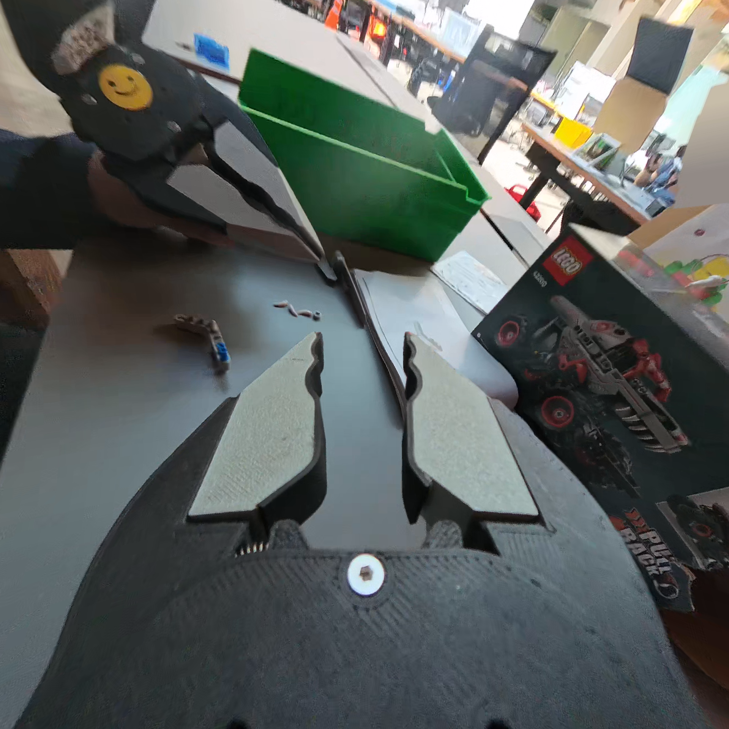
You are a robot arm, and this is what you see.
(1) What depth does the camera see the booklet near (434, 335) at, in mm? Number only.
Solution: 322
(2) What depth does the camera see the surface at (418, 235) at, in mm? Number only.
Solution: 386
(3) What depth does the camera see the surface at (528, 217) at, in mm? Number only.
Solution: 701
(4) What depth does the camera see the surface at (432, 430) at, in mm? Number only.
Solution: 83
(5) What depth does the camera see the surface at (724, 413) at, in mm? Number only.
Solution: 180
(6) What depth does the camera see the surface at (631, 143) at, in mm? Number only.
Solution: 1539
